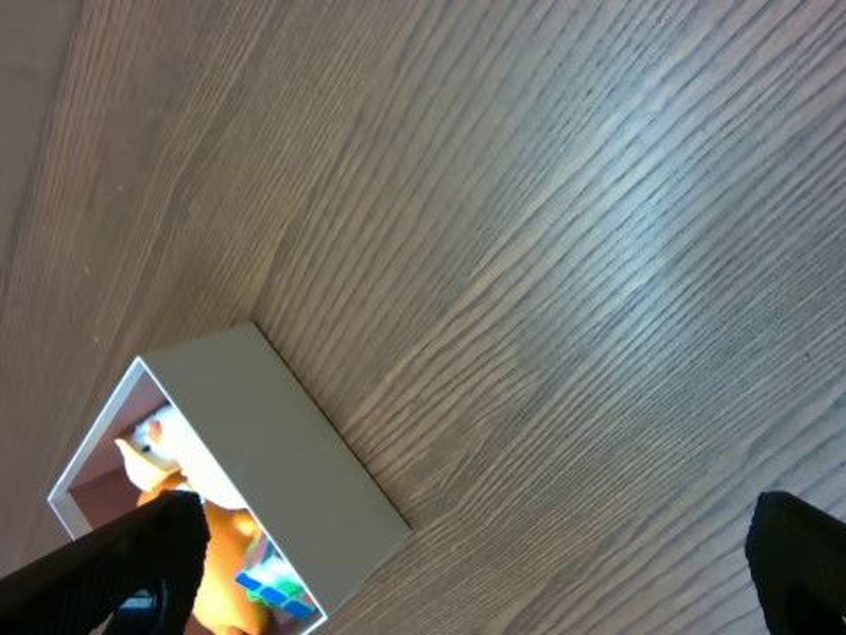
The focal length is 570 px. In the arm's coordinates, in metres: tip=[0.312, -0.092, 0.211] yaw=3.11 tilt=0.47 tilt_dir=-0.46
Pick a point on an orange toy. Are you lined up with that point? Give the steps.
Orange toy: pixel (230, 531)
Going straight down, the gripper lands at: (655, 292)
Gap right in the picture ≈ -0.273 m
Gap up in the picture ≈ -0.193 m
Picture right, in the arm's axes = (cos(yaw), sin(yaw)) = (cos(3.11), sin(3.11)) = (-1.000, 0.032)
Picture up, in the arm's axes = (-sin(yaw), cos(yaw)) = (-0.032, -1.000)
Move = gap right × picture right + gap up × picture up = -0.273 × (-1.000, 0.032) + (-0.193) × (-0.032, -1.000) = (0.279, 0.184) m
New position = tip + move = (0.312, -0.092) + (0.279, 0.184) = (0.591, 0.092) m
Distance to move = √(0.279² + 0.184²) = 0.334 m
Lined up (within 0.02 m)? 0.334 ≥ 0.02, so no
